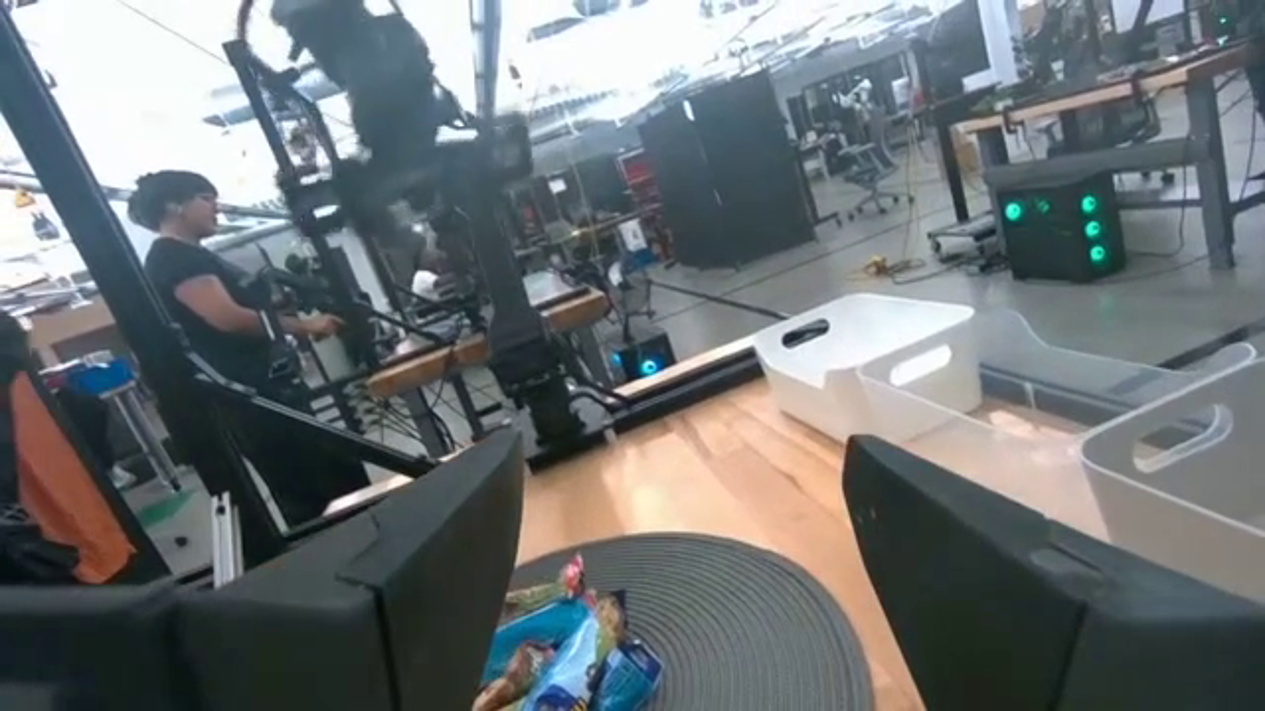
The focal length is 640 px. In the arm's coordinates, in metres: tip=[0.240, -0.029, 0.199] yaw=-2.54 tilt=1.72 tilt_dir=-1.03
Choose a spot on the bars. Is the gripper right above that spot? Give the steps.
Bars: pixel (564, 662)
Spot straight below the gripper: below the image
Offset right in the image: about -0.113 m
Offset up in the image: about 0.208 m
Image right, in the arm's axes = (cos(yaw), sin(yaw)) = (cos(-2.54), sin(-2.54)) = (-0.824, -0.566)
Image up, in the arm's axes = (-sin(yaw), cos(yaw)) = (0.566, -0.824)
Move = offset right * image right + offset up * image up = -0.113 * (-0.824, -0.566) + 0.208 * (0.566, -0.824) = (0.211, -0.107) m
New position = tip + move = (0.240, -0.029) + (0.211, -0.107) = (0.451, -0.136) m
Distance to move = sqrt(0.211^2 + (-0.107)^2) = 0.237 m
Lined up (within 0.02 m)? 0.237 >= 0.02, so no
